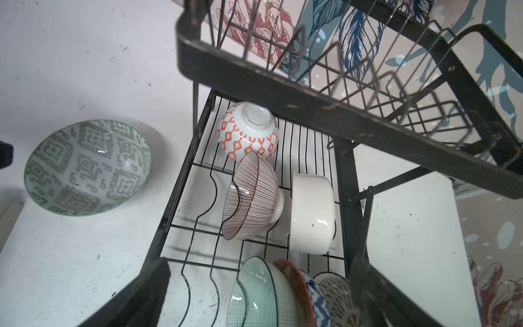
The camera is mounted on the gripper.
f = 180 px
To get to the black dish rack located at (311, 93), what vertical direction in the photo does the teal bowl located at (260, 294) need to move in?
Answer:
up
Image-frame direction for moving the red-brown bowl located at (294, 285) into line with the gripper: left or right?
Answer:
left
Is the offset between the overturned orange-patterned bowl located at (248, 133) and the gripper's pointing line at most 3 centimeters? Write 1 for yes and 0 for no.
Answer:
1
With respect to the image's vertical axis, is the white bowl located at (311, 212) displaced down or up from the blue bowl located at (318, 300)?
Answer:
up
